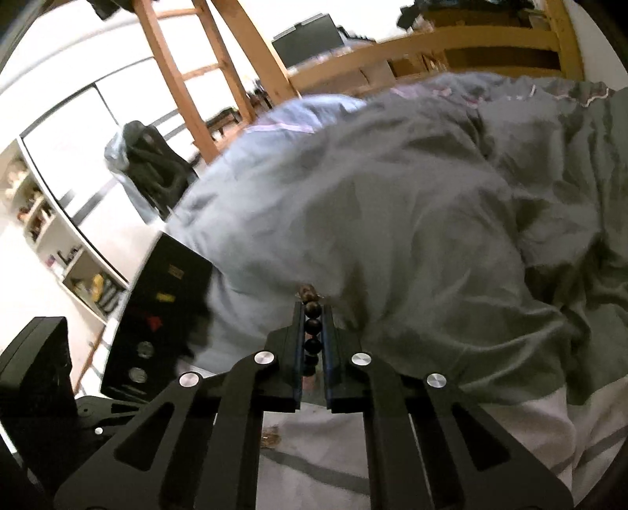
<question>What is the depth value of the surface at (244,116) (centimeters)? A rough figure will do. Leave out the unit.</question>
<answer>79</answer>
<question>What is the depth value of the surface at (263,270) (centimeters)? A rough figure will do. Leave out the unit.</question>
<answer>20</answer>
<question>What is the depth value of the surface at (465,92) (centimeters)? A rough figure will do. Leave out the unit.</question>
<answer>32</answer>
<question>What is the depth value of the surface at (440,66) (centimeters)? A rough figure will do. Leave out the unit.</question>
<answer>65</answer>
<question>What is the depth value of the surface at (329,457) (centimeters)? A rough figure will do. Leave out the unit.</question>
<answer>10</answer>
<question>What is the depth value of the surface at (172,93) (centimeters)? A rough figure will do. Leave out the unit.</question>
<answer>49</answer>
